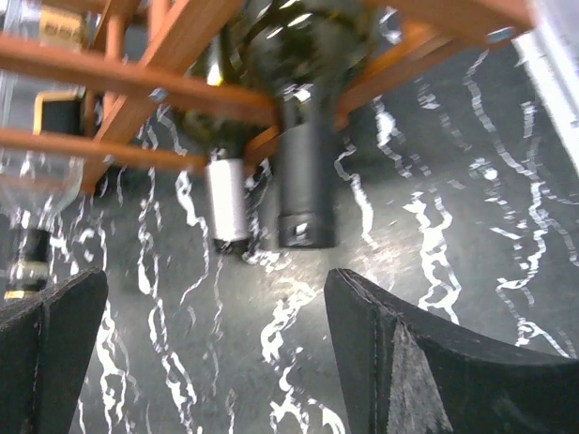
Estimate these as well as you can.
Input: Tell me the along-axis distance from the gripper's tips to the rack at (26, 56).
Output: 9.0 cm more.
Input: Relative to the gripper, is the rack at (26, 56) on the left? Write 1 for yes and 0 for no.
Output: 1
